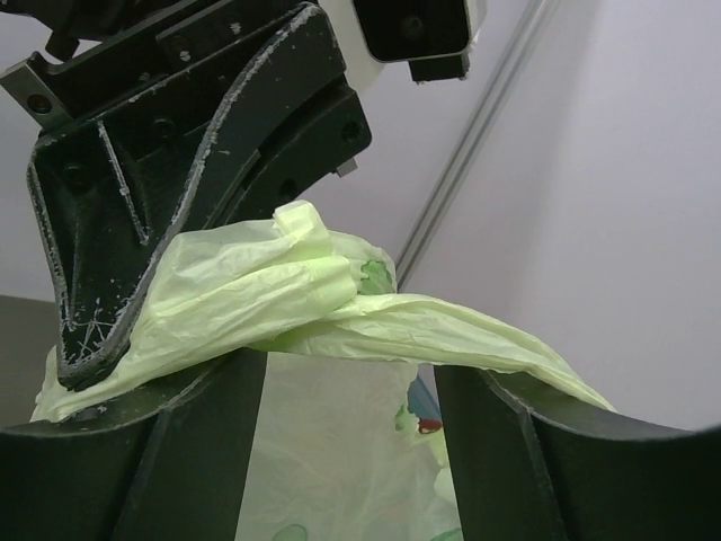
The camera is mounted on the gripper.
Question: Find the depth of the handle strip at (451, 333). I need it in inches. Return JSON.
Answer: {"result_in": 3.9}

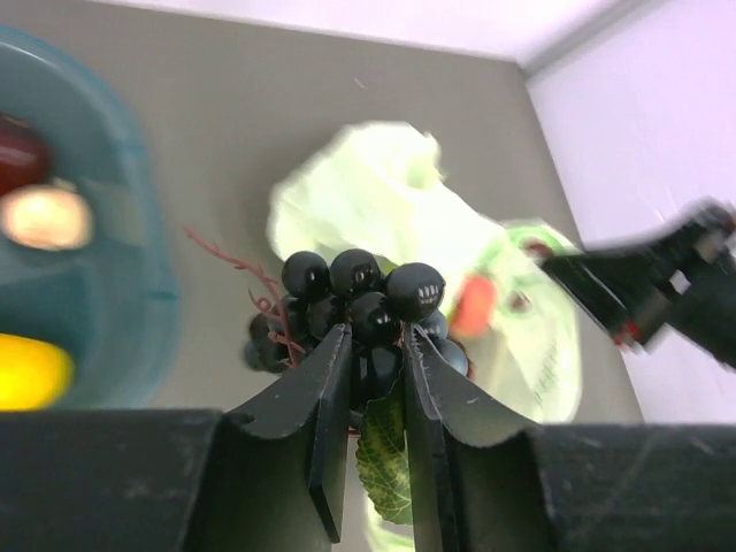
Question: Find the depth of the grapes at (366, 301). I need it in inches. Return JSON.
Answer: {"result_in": 5.7}

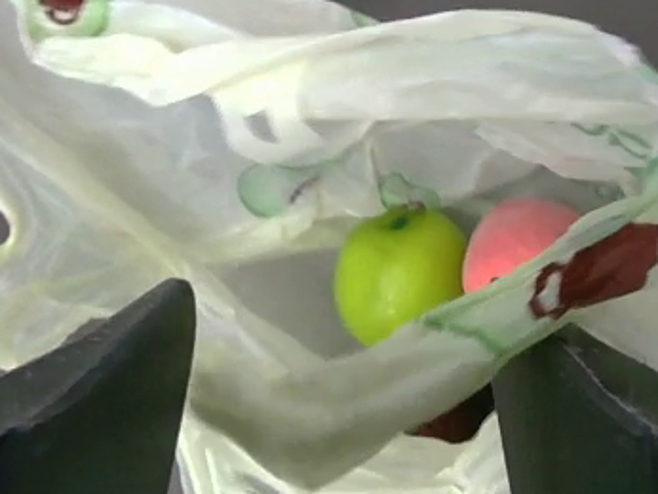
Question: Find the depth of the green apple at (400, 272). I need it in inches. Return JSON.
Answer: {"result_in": 15.0}

